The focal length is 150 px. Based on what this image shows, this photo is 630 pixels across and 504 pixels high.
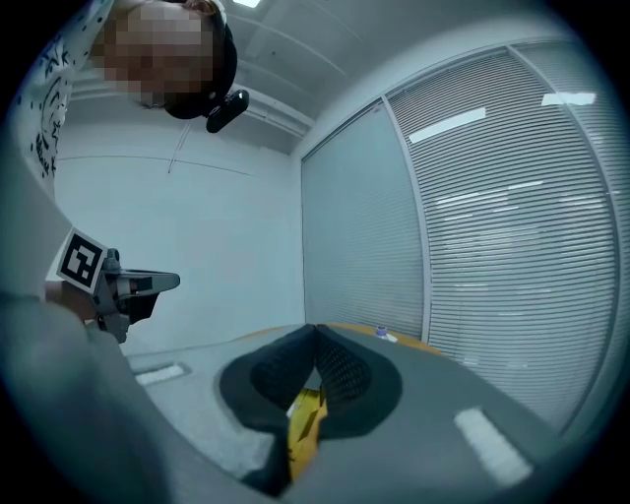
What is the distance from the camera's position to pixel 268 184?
5.288 ft

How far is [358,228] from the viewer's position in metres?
1.011

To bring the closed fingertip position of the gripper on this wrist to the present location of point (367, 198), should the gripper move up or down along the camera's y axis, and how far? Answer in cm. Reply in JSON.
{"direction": "up", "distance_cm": 40.6}

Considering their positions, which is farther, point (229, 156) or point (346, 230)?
point (229, 156)

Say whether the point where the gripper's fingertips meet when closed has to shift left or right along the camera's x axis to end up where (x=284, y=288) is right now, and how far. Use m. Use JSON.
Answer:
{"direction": "left", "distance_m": 0.319}

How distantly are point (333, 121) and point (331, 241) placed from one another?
123.6cm

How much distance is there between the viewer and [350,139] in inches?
42.36

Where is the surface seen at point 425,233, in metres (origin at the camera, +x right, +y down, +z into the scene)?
(0.568, -0.082, 0.663)

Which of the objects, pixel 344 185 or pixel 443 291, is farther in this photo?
pixel 344 185

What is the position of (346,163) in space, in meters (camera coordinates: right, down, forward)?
(0.251, -0.711, 1.118)

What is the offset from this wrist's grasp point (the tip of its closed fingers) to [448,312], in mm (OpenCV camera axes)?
(661, 257, 448)

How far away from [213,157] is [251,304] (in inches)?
62.66

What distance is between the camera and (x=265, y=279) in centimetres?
143.0

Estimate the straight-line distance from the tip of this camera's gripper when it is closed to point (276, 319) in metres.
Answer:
1.519

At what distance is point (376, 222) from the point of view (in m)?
0.907

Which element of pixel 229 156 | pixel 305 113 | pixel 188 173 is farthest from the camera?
pixel 305 113

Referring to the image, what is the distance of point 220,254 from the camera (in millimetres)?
1208

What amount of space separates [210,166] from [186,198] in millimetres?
425

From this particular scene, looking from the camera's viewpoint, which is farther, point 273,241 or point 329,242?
point 273,241

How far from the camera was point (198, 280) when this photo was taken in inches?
41.86

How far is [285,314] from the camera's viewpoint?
58.59 inches

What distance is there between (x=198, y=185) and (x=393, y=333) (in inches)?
76.97

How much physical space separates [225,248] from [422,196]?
5.069 ft

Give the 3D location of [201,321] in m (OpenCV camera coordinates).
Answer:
(-0.976, 0.613, 1.011)

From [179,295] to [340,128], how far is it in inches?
80.82

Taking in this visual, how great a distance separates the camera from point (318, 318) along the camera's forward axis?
1.292 m

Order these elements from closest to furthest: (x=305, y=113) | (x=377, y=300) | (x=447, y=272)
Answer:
(x=447, y=272) < (x=377, y=300) < (x=305, y=113)
